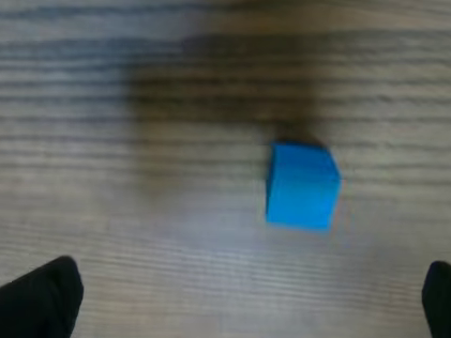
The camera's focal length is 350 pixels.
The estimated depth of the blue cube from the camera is 13.5 cm.
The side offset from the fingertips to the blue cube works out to 1.9 cm right.
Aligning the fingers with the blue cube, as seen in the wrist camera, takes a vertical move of 0.5 cm up.
